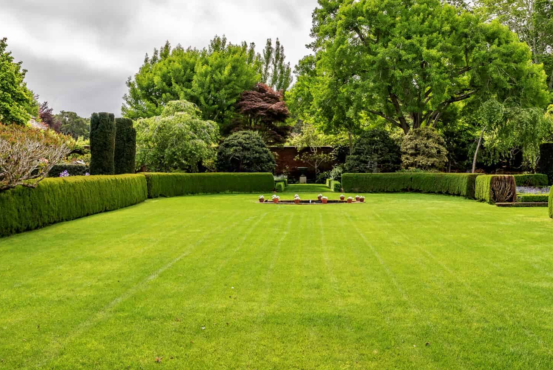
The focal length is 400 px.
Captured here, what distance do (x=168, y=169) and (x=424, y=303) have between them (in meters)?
21.5

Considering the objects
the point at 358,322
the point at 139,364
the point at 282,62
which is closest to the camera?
the point at 139,364

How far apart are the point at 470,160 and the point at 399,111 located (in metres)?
5.66

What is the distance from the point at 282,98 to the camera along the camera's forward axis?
35577 mm

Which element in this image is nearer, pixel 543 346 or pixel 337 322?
pixel 543 346

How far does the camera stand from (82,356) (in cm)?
330

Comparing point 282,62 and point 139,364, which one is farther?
point 282,62

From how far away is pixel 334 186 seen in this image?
21.7 metres

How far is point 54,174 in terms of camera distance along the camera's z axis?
85.4ft

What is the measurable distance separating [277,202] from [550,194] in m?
9.08

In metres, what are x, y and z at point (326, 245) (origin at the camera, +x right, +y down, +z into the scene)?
(0.93, 1.05, 7.32)

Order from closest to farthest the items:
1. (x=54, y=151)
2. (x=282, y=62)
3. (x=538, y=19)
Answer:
1. (x=54, y=151)
2. (x=538, y=19)
3. (x=282, y=62)

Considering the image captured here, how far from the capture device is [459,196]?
1731 centimetres

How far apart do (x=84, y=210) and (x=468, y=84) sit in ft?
66.8

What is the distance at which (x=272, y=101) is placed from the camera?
110ft

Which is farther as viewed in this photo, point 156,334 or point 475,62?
point 475,62

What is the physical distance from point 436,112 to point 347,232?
18049 millimetres

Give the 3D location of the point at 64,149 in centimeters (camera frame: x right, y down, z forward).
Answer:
(-561, -101, 1146)

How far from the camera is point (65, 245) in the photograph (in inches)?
309

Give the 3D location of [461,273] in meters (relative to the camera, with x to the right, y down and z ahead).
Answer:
(2.49, 1.15, 5.29)

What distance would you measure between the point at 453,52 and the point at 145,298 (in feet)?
70.9

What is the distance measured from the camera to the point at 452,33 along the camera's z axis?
2142 centimetres

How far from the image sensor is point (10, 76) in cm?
2394
